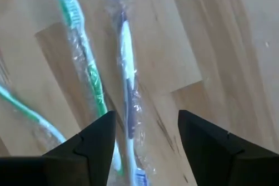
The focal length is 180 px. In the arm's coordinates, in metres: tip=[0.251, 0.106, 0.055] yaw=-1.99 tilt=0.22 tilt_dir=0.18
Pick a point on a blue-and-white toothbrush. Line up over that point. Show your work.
Blue-and-white toothbrush: pixel (127, 57)
Spot straight below the gripper: (152, 93)
Error right in the image ≈ -0.023 m
Error up in the image ≈ 0.034 m
Image right, in the arm's axes = (cos(yaw), sin(yaw)) = (cos(-1.99), sin(-1.99)) = (-0.407, -0.913)
Image up, in the arm's axes = (-sin(yaw), cos(yaw)) = (0.913, -0.407)
Move = error right · image right + error up · image up = -0.023 · (-0.407, -0.913) + 0.034 · (0.913, -0.407) = (0.040, 0.007) m
New position = tip + move = (0.251, 0.106) + (0.040, 0.007) = (0.291, 0.113) m
Length of the move = √(0.040² + 0.007²) = 0.041 m
Lined up before the move (within 0.02 m)? 0.041 ≥ 0.02, so no
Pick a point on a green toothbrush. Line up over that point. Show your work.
Green toothbrush: pixel (85, 52)
Spot straight below the gripper: (152, 93)
Error right in the image ≈ -0.062 m
Error up in the image ≈ 0.038 m
Image right, in the arm's axes = (cos(yaw), sin(yaw)) = (cos(-1.99), sin(-1.99)) = (-0.407, -0.913)
Image up, in the arm's axes = (-sin(yaw), cos(yaw)) = (0.913, -0.407)
Move = error right · image right + error up · image up = -0.062 · (-0.407, -0.913) + 0.038 · (0.913, -0.407) = (0.060, 0.041) m
New position = tip + move = (0.251, 0.106) + (0.060, 0.041) = (0.311, 0.147) m
Length of the move = √(0.060² + 0.041²) = 0.073 m
Lined up before the move (within 0.02 m)? 0.073 ≥ 0.02, so no
